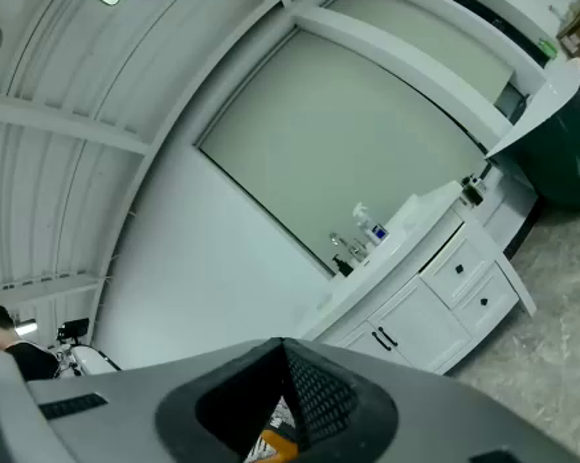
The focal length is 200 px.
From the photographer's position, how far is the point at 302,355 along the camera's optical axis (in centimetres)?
8.3

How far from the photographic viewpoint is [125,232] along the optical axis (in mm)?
1842

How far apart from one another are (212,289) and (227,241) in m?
0.421

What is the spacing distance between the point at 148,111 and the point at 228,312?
1.876 metres

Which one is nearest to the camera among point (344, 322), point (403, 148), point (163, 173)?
point (344, 322)

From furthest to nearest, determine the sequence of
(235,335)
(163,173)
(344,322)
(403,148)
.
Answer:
1. (163,173)
2. (235,335)
3. (403,148)
4. (344,322)

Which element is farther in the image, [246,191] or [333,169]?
[246,191]

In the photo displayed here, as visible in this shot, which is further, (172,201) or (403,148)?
(172,201)

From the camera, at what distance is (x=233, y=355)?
3.20 inches

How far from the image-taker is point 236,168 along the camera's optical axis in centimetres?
164.4

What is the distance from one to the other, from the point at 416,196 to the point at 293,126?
1.045 metres

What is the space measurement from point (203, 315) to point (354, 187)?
1604mm

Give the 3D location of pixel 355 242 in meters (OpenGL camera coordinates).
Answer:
(0.389, -0.066, -1.153)

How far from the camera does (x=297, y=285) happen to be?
1322mm

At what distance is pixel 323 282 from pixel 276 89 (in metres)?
1.614

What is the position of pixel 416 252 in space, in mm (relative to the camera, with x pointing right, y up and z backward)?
(504, -78, -719)

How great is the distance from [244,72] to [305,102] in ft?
2.194

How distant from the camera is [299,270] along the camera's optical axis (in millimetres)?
1319

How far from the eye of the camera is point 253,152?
1.595m

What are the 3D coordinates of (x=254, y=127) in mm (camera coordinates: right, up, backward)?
(-295, 884, -1584)

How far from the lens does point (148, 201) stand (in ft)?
5.615

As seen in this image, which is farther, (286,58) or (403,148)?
(286,58)

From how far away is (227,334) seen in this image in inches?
58.74
